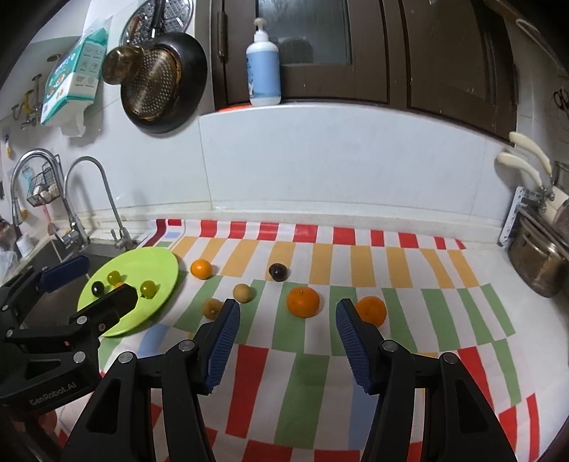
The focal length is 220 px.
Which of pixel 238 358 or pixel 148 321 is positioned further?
pixel 148 321

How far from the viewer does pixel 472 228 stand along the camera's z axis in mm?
371

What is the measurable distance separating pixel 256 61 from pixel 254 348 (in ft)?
1.467

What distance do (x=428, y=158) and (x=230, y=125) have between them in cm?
37.9

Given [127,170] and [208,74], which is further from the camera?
[127,170]

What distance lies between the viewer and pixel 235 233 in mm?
447

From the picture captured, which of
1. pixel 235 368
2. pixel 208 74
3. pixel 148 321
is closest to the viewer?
pixel 235 368

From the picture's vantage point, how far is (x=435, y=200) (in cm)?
37.6

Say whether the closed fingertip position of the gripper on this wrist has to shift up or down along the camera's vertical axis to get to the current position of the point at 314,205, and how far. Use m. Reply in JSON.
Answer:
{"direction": "up", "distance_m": 0.113}

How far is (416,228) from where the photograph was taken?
398 mm

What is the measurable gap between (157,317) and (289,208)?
312mm

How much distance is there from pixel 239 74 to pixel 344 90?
21.7 cm

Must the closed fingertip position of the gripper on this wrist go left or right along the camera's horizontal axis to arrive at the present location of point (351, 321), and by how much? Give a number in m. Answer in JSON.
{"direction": "right", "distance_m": 0.029}

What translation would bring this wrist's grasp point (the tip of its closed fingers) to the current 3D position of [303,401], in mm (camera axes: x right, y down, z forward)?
(14, 120, 49)

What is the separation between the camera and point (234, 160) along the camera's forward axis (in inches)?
15.55

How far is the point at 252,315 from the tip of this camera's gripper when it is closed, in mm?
165

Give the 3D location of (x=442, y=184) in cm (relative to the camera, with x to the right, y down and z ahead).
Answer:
(31.4, -12.2, 35.3)

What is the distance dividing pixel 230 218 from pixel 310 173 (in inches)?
7.46

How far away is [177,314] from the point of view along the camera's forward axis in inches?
10.77

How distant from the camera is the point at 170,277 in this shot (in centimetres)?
31.4

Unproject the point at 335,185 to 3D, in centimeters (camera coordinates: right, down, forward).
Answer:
(9.1, -11.2, 39.7)

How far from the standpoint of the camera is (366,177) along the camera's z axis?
1.240 feet

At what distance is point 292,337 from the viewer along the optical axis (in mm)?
247

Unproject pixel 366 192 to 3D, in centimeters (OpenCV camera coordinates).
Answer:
(15.1, -10.1, 39.5)

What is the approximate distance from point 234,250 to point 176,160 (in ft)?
0.780

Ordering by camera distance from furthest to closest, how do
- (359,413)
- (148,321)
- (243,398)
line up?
(148,321), (243,398), (359,413)
